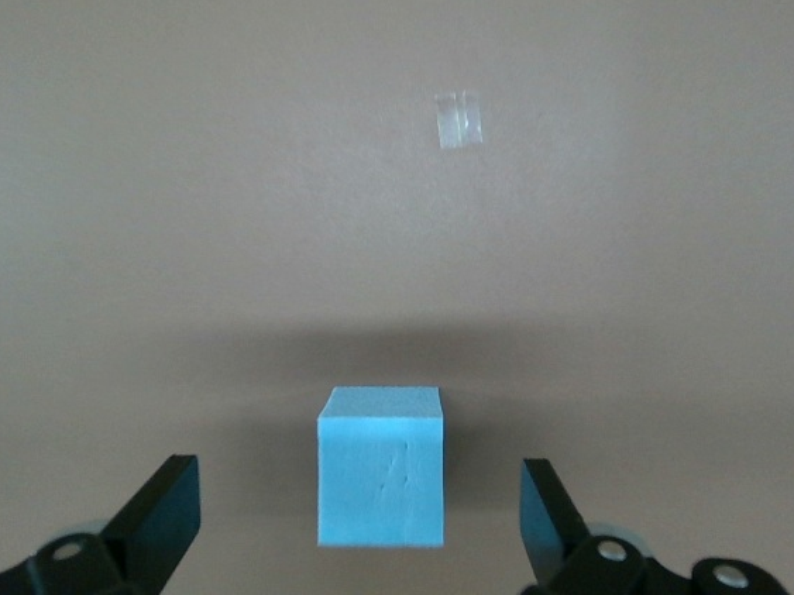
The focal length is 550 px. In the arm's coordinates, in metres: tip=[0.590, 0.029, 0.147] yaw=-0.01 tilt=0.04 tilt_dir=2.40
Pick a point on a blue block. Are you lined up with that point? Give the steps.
Blue block: pixel (381, 465)
Where the gripper would land: (386, 360)
Offset right in the picture ≈ 0.001 m
Offset up in the picture ≈ -0.029 m
Picture right, in the arm's axes = (cos(yaw), sin(yaw)) = (cos(-0.01), sin(-0.01)) = (1.000, -0.010)
Picture up, in the arm's axes = (-sin(yaw), cos(yaw)) = (0.010, 1.000)
Move = offset right × picture right + offset up × picture up = 0.001 × (1.000, -0.010) + (-0.029) × (0.010, 1.000) = (0.001, -0.029) m
Target = tip + move = (0.590, 0.029) + (0.001, -0.029) = (0.591, 0.000) m
Length of the move = √(0.001² + (-0.029)²) = 0.029 m
Lined up (within 0.02 m)? 0.029 ≥ 0.02, so no
